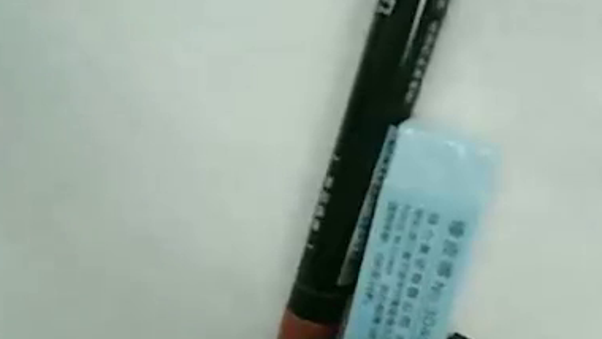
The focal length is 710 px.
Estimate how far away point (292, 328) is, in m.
0.136
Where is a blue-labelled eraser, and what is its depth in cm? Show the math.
Position in the image: (406, 293)
Endpoints: (354, 294), (449, 322)
Size in pixels = sqrt((449 - 354)^2 + (322 - 294)^2) = 99 px
Actual size ≈ 1.7 cm
Distance from the camera = focal length * actual size / size in pixels = 710 * 1.7 / 99 = 12.2 cm
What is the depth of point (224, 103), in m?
0.132
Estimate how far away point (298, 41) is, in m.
0.129
